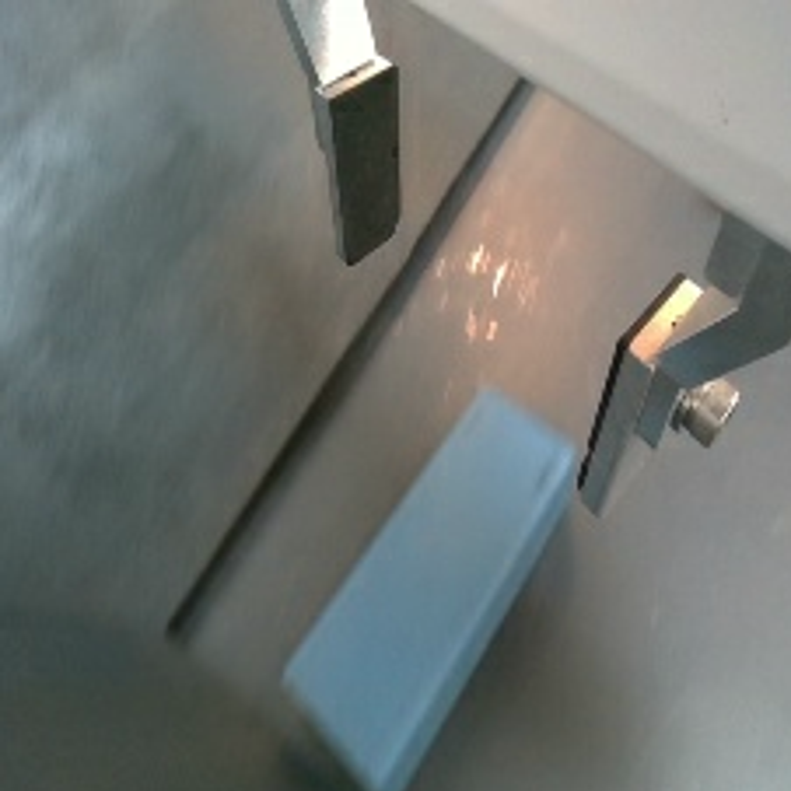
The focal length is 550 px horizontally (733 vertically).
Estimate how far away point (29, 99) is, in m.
0.18
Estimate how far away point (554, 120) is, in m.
0.31
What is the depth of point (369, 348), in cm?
24.9
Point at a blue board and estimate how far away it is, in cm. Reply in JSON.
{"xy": [393, 652], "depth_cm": 16.1}
